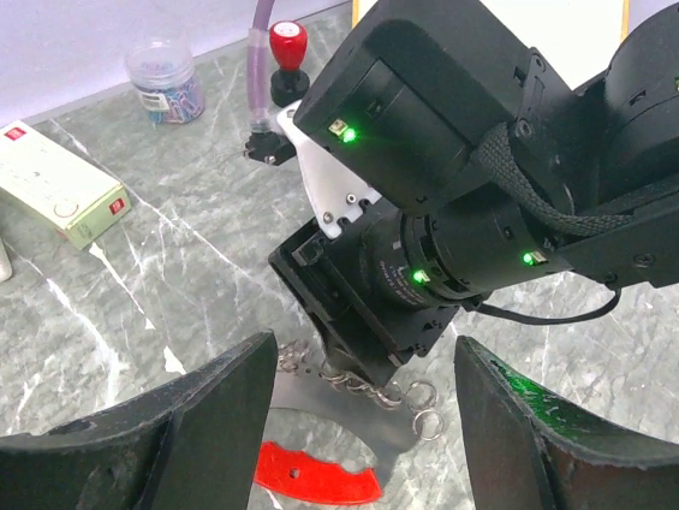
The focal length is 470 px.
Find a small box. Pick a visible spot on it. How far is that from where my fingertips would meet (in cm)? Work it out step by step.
Where the fingertips would meet: pixel (387, 348), depth ≈ 14.9 cm
Small box: pixel (54, 183), depth ≈ 36.2 cm
Forward = object depth - fingertip depth = 36.2 - 14.9 = 21.3 cm
Right of the fingertips ≈ -25.7 cm
Down from the fingertips ≈ -10.1 cm
Total distance = sqrt(forward^2 + right^2 + down^2) = sqrt(21.3^2 + (-25.7)^2 + (-10.1)^2) = 34.9 cm
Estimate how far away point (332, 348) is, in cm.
31.1
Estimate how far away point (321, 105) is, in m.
0.153
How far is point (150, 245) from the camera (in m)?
0.387
